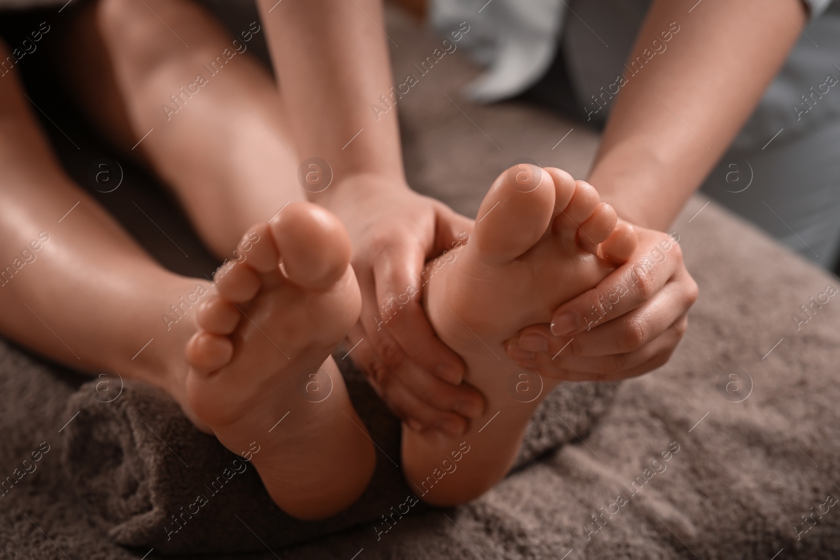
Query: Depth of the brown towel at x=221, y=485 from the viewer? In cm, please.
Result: 58.3 cm.
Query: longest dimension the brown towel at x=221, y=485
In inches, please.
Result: 14.2 in.
